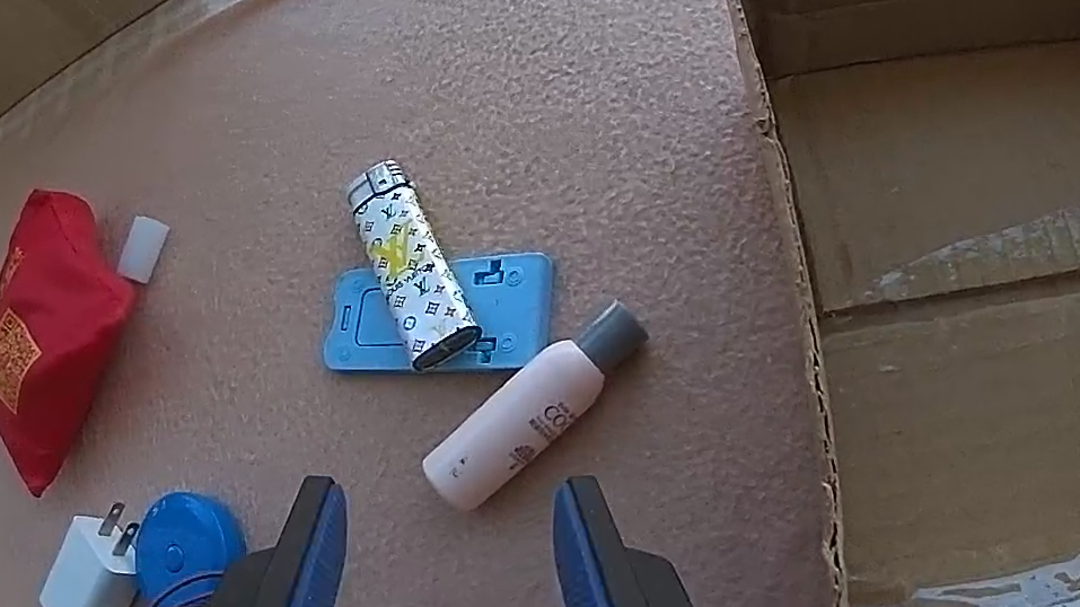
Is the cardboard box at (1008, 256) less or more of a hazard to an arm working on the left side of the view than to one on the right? less
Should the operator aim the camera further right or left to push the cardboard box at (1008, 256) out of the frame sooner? left
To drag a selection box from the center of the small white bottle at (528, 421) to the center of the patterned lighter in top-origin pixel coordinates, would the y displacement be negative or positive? negative
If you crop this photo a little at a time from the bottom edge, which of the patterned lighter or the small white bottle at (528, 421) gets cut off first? the small white bottle
